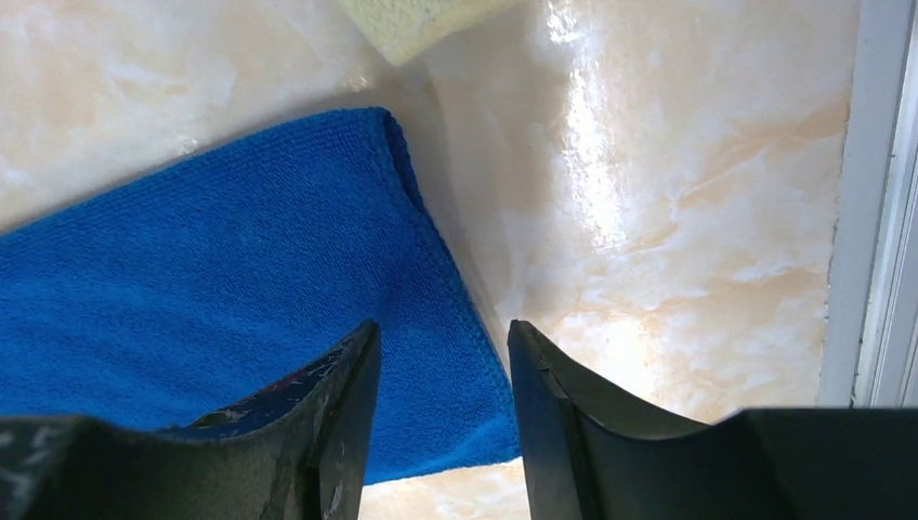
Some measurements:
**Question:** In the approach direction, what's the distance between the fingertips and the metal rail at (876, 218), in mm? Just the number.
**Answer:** 16

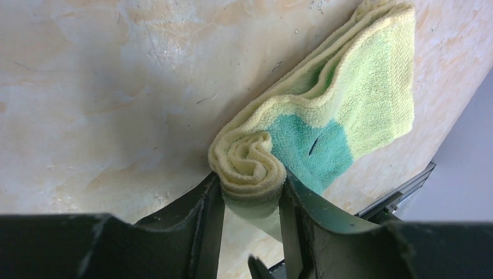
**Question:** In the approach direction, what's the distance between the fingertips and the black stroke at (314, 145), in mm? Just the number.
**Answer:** 28

